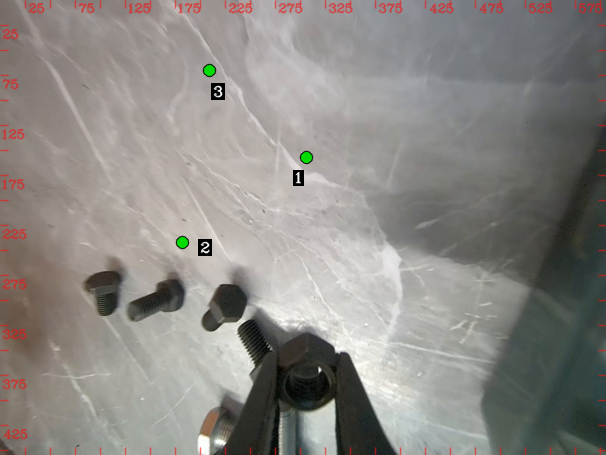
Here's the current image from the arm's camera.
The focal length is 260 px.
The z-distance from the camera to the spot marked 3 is 6.6 in.
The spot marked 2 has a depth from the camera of 7.7 in.
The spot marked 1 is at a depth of 5.8 in.
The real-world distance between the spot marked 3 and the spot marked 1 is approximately 3.5 in.
